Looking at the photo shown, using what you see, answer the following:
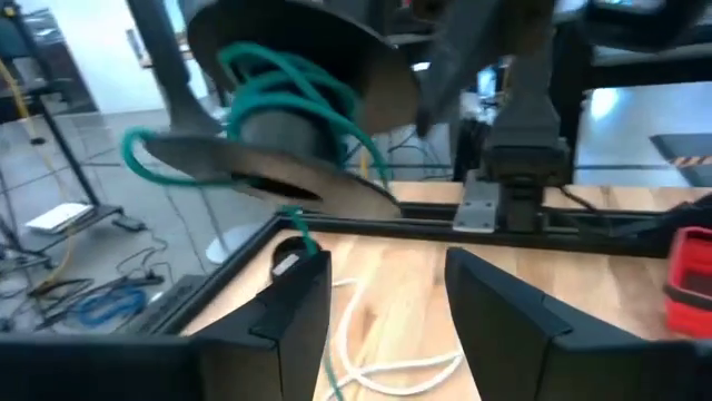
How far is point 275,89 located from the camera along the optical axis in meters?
0.083

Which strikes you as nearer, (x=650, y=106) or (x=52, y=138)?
(x=52, y=138)

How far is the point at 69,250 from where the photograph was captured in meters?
2.193

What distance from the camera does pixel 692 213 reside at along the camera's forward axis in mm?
385

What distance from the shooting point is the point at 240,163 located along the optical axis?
8.1 cm

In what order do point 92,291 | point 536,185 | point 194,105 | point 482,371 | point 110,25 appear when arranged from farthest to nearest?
point 110,25 > point 92,291 > point 194,105 > point 536,185 > point 482,371

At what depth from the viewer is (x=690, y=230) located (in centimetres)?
36.4

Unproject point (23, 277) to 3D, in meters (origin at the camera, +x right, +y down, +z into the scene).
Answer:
(-1.913, 0.422, 2.039)

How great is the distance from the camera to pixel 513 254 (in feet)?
1.477

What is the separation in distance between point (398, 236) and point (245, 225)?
5.932 ft

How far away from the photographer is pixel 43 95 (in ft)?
6.639

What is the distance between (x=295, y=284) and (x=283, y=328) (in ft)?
0.059

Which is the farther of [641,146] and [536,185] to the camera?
[641,146]

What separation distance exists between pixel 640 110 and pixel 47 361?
3.652 meters

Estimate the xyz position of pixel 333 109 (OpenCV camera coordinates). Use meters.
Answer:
(-0.006, -0.023, 0.088)

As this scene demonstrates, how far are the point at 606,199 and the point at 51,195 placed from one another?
3.448 metres

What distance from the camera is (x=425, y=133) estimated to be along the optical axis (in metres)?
0.093
